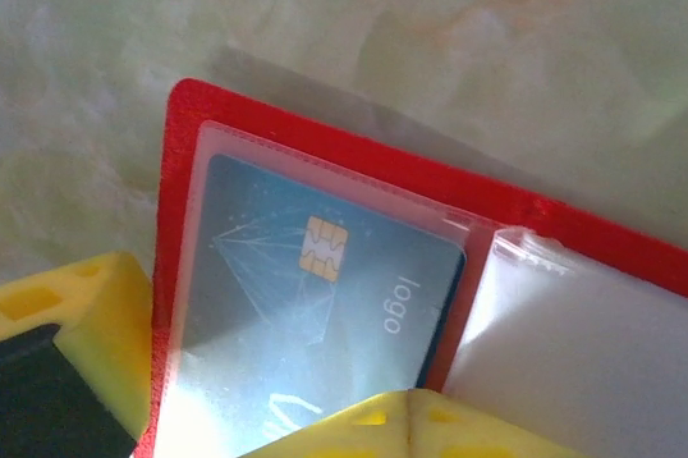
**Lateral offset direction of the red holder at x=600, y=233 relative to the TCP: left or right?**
Right, I think.

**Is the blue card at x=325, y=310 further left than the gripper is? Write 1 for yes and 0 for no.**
1

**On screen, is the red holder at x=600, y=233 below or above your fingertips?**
The red holder at x=600, y=233 appears above the fingertips in the picture.

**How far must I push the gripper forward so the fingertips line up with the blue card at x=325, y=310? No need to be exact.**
Roughly 1 cm.

